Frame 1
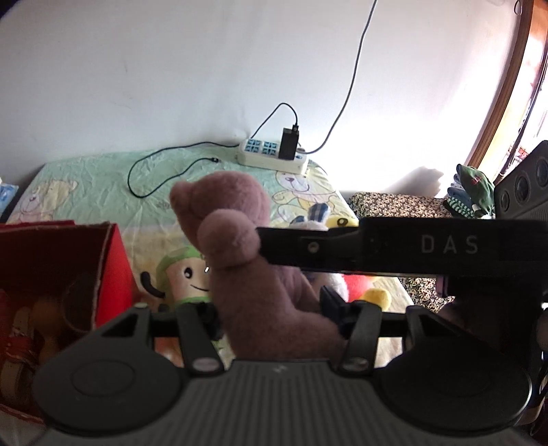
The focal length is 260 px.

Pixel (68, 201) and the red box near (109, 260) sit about 0.360 m from each other.
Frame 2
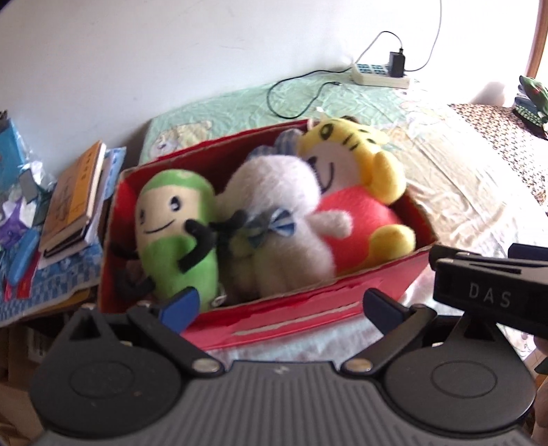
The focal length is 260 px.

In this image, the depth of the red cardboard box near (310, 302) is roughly 0.189 m.
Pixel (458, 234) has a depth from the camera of 0.316 m.
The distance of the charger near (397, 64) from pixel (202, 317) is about 0.692 m.
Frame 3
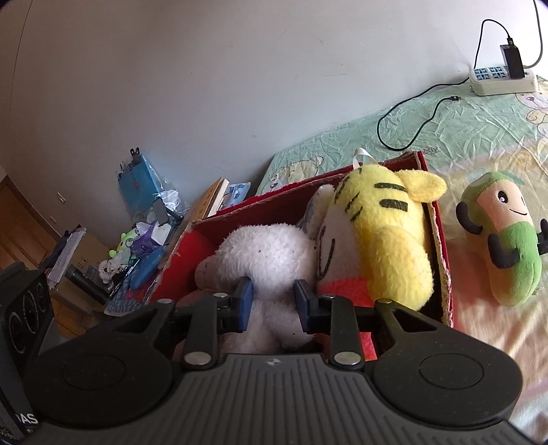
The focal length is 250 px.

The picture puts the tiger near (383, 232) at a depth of 0.117 m.
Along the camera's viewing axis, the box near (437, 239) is 0.119 m out.
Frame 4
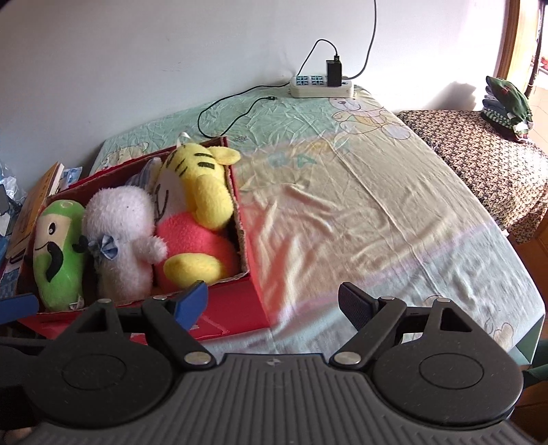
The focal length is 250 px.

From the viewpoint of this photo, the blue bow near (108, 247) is 0.190 m away.
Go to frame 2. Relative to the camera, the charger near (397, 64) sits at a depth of 0.521 m.
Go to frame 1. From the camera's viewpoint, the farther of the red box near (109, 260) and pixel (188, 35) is pixel (188, 35).
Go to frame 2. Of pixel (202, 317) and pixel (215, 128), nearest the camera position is pixel (202, 317).
